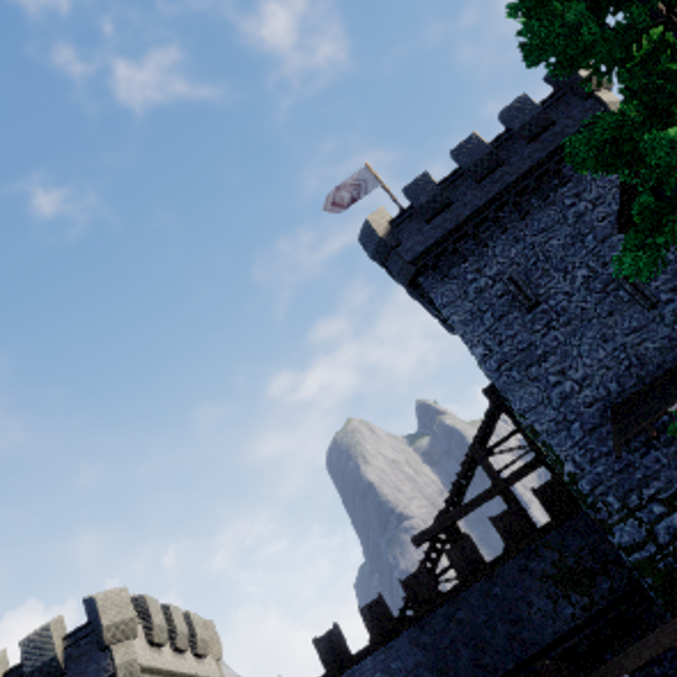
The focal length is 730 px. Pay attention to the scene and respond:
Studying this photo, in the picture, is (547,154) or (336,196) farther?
(336,196)

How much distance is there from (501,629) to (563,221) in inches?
565

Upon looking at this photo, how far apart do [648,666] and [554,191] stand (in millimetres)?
15967

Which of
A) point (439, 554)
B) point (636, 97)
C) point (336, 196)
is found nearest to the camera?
point (636, 97)

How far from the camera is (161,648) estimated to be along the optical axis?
109ft

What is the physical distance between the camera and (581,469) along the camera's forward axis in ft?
84.5

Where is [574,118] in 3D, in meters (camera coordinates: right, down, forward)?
(9.31, -8.89, 28.35)

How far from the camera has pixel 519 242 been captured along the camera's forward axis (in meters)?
28.6

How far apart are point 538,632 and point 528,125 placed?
18.0m

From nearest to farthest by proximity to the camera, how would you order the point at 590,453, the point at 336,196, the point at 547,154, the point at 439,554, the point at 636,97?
1. the point at 636,97
2. the point at 590,453
3. the point at 547,154
4. the point at 439,554
5. the point at 336,196

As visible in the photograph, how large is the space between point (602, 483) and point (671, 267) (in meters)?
7.66

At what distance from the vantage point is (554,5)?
770 centimetres

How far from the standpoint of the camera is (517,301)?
28.0 metres

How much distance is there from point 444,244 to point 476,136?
15.3 ft

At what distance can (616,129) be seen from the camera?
7.63 metres

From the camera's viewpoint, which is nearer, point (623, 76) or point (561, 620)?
point (623, 76)

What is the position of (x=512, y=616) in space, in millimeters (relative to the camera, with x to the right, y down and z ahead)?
(5748, 8827, 27265)

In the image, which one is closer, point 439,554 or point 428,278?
point 428,278

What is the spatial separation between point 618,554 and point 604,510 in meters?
2.40

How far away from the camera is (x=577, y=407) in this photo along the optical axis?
86.1 ft

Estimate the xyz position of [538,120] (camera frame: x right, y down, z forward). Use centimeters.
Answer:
(793, -886, 2851)

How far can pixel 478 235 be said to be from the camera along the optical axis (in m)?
29.2

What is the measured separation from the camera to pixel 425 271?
29906mm
